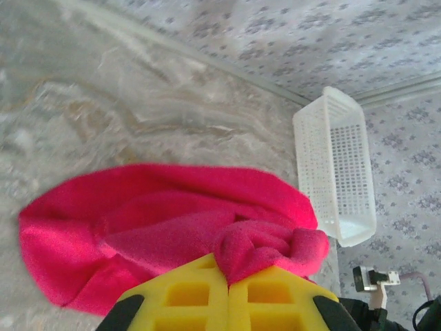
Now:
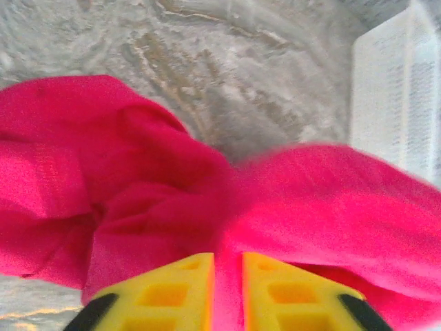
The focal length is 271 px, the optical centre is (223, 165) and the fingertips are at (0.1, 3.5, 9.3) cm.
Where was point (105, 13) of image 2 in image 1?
[96, 141]
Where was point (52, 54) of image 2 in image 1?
[63, 174]
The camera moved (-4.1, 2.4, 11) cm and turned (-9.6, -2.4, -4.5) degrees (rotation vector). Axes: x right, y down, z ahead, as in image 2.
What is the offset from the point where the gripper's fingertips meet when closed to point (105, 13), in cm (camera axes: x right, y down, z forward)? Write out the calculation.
In image 1: (96, 141)
Lens distortion: small
Corrected for the turn = (96, 141) rotated by (9.6, 2.4, 4.5) degrees = (110, 85)
Parallax in y = 85 − 13 = 72 px
Pixels from centre = 85 − 165 = -80 px
Depth = (focal length × move down − pixels from centre × move ahead) ÷ parallax = (271 × 2.4 − (-80) × 11) ÷ 72 = (650.4 − (-880)) ÷ 72 = 1530.4 ÷ 72 = 21.3 cm
Right of the camera ≈ -9.4 cm
Down from the camera ≈ -12.2 cm
From the fingertips = (right, down, depth) − fingertips = (-9.4, -12.2, 21.3) − (0.1, 3.5, 9.3) = (-9.5, -15.7, 12.0) cm
Between the fingers? no
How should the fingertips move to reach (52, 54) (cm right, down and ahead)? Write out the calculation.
In image 1: (63, 174)
Lens distortion: small
Corrected for the turn = (63, 174) rotated by (9.6, 2.4, 4.5) degrees = (78, 117)
Parallax in y = 117 − 54 = 63 px
Pixels from centre = 117 − 165 = -48 px
Depth = (focal length × move down − pixels from centre × move ahead) ÷ parallax = (271 × 2.4 − (-48) × 11) ÷ 63 = (650.4 − (-528)) ÷ 63 = 1178.4 ÷ 63 = 18.7 cm
Right of the camera ≈ -12.0 cm
Down from the camera ≈ -7.8 cm
From the fingertips = (right, down, depth) − fingertips = (-12.0, -7.8, 18.7) − (0.1, 3.5, 9.3) = (-12.1, -11.3, 9.4) cm
Between the fingers? no
